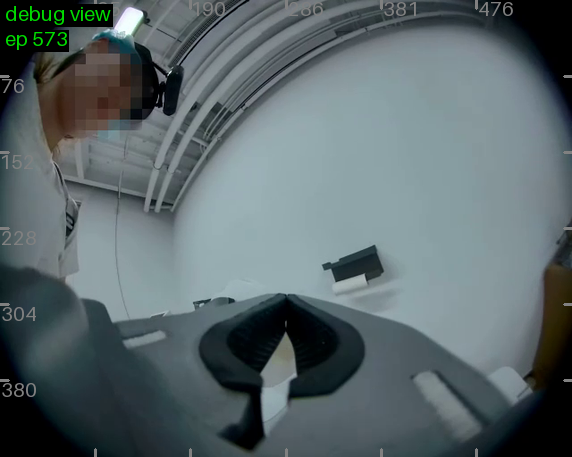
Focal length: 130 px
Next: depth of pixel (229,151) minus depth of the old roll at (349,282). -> ~77.2 centimetres
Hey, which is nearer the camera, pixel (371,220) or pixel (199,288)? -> pixel (371,220)
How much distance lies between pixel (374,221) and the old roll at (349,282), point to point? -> ~24.9 centimetres
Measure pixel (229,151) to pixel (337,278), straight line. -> ~138.5 centimetres
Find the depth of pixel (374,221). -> ~46.1 centimetres
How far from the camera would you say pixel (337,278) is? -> ~49.5 centimetres
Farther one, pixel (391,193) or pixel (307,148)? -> pixel (307,148)
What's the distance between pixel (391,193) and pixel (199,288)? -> ~161.9 centimetres
